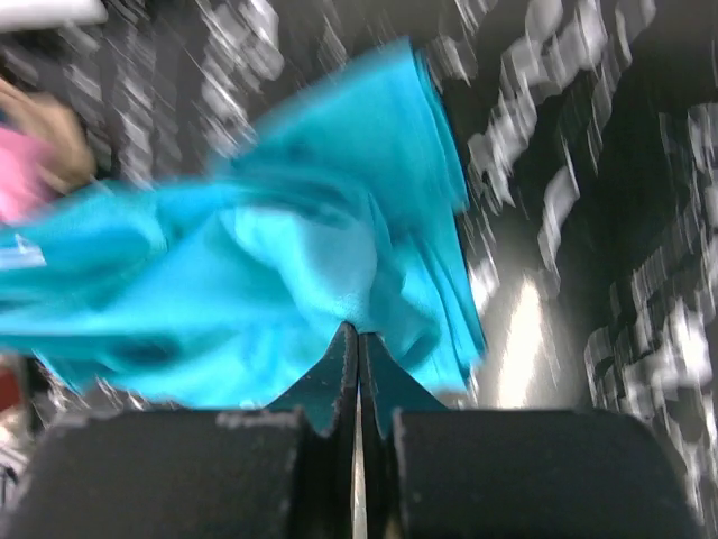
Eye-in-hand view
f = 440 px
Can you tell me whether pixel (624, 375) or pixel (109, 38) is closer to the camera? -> pixel (624, 375)
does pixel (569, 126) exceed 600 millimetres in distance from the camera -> no
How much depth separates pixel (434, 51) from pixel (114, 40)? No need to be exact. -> 103 millimetres
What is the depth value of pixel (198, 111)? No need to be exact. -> 366 millimetres
